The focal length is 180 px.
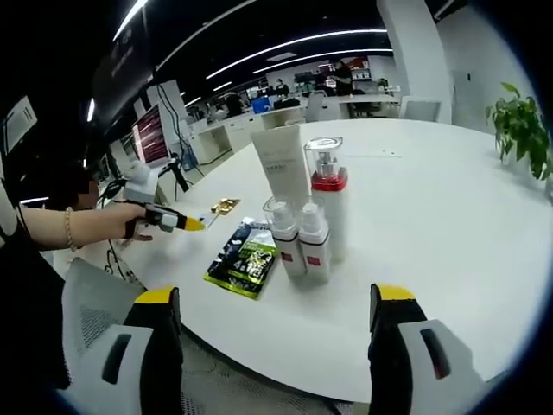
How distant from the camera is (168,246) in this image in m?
0.40

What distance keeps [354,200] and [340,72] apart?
3.41m

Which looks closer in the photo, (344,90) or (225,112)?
(344,90)

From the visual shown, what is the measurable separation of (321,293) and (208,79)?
6149 millimetres

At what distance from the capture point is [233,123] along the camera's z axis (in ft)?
9.08

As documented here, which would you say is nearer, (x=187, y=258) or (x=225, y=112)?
(x=187, y=258)

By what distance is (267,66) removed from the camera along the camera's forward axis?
14.377 ft

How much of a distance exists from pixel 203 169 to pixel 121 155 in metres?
2.85

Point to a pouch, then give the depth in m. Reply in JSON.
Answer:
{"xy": [244, 258], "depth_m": 0.299}

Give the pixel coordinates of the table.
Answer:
(449, 225)

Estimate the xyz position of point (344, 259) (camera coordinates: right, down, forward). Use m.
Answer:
(0.103, 0.075, 0.246)

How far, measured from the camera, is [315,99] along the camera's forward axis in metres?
1.95

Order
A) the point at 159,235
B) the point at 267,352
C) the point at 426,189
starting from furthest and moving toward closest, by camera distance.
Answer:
the point at 159,235 > the point at 426,189 > the point at 267,352

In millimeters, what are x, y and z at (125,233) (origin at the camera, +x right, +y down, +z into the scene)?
(-287, 49, 266)

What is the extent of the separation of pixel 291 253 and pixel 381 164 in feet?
1.29

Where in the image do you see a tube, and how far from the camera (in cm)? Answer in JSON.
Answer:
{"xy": [282, 162], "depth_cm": 20.5}

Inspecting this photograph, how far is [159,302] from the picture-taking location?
0.244 ft

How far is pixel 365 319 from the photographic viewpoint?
0.17m

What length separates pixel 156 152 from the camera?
627 mm

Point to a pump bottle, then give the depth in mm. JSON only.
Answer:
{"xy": [328, 203], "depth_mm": 194}

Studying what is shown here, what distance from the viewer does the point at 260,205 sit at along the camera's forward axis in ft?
1.41
